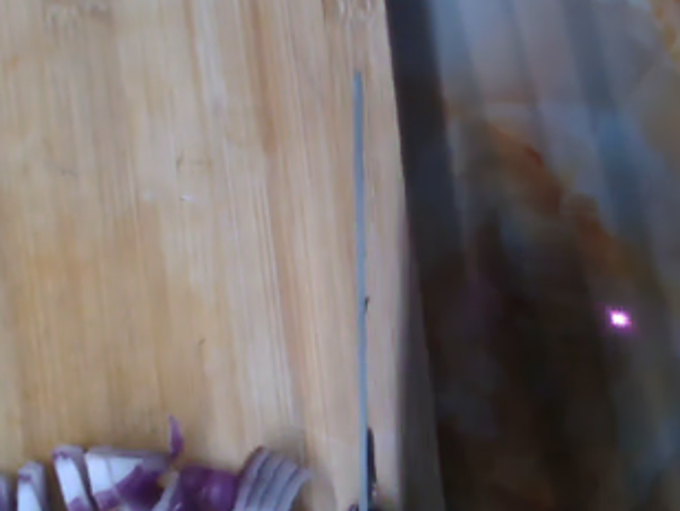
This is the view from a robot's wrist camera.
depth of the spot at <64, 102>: 11 inches
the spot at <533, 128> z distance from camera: 12 inches
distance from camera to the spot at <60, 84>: 12 inches
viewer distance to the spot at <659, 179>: 12 inches
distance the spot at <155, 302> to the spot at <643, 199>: 6 inches
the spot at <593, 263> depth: 12 inches
